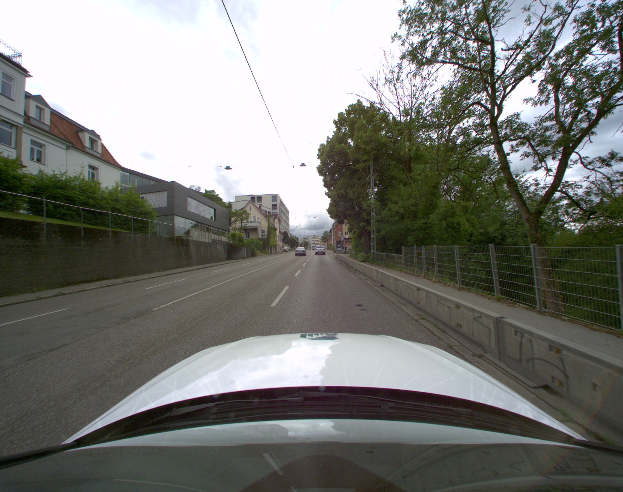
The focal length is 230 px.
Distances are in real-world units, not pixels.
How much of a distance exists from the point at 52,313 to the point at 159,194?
28.8 metres

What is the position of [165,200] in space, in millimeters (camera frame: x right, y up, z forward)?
(-19250, 5606, 29910)

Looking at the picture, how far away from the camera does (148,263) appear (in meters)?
16.1

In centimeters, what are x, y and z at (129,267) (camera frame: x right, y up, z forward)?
(-1158, -143, 1450)

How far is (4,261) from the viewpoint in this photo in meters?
8.81

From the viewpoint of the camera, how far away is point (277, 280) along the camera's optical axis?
34.0 feet

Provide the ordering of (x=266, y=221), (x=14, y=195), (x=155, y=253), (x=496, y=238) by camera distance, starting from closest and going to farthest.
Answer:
1. (x=14, y=195)
2. (x=155, y=253)
3. (x=496, y=238)
4. (x=266, y=221)

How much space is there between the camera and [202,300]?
6.79m

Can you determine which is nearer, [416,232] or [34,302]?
[34,302]

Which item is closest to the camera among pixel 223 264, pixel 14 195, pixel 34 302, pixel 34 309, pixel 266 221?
pixel 34 309

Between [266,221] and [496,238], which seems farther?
[266,221]

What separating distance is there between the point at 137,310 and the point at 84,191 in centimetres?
1466

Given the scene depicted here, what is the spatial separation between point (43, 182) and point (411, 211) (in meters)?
22.2

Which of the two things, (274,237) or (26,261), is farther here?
(274,237)

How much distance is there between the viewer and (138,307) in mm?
6269

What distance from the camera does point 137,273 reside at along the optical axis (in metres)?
15.0

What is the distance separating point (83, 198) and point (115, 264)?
15.7ft

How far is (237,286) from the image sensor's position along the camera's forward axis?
29.0 feet

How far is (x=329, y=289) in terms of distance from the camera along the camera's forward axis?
8.17 meters

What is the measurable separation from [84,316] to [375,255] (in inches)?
649

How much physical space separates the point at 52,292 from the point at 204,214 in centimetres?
2942

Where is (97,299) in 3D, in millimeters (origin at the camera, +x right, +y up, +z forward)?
(-7250, -1816, 7745)

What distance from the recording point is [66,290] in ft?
32.4
